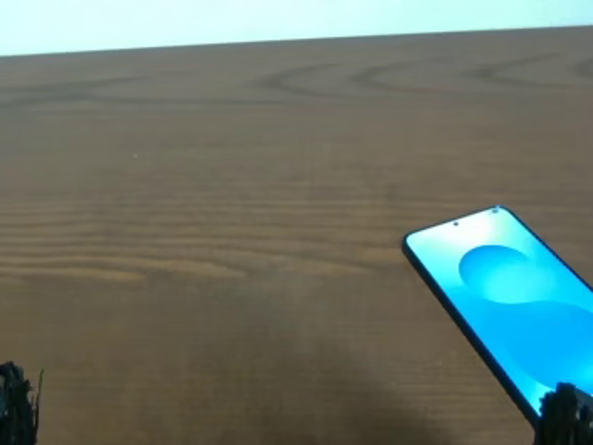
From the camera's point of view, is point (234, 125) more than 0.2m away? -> yes
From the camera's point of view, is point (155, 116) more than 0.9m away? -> no
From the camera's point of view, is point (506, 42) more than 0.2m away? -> yes
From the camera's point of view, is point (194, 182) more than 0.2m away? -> yes
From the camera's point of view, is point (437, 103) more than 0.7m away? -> no
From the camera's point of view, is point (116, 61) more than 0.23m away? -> yes
